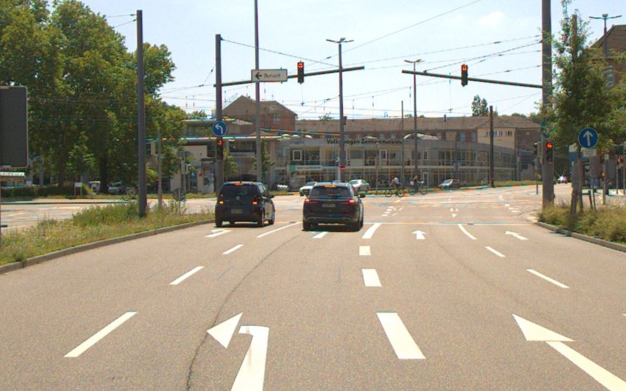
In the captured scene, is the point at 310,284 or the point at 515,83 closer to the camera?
the point at 310,284

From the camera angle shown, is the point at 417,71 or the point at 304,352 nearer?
the point at 304,352

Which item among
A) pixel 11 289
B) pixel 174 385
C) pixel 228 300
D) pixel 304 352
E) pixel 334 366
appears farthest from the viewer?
pixel 11 289

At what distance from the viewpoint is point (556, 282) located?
15056 millimetres

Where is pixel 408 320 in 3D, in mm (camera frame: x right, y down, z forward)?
(1102, 1370, 11011)

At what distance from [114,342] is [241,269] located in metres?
7.69

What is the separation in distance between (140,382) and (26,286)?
727 centimetres

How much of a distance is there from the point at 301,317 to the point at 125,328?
6.75ft

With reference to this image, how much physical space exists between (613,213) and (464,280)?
11272 mm

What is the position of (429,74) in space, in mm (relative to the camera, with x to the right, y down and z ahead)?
(4942, -4863, 40223)

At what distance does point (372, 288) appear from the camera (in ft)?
46.4

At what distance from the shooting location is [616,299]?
42.7 ft

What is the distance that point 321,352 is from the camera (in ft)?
29.2

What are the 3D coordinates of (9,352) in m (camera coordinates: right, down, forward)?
(-2.77, 1.37, 8.88)

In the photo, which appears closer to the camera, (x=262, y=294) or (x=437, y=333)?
(x=437, y=333)

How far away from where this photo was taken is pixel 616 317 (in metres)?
11.2

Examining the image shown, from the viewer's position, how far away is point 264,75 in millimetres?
39919

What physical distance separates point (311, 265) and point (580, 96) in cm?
1729

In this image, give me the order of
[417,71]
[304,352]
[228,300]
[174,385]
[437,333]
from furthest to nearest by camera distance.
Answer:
1. [417,71]
2. [228,300]
3. [437,333]
4. [304,352]
5. [174,385]

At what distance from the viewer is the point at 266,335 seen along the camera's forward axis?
989 cm

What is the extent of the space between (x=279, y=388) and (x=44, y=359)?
8.79 ft

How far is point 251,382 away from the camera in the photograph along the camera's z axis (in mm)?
7534

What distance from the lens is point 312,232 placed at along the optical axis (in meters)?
28.9
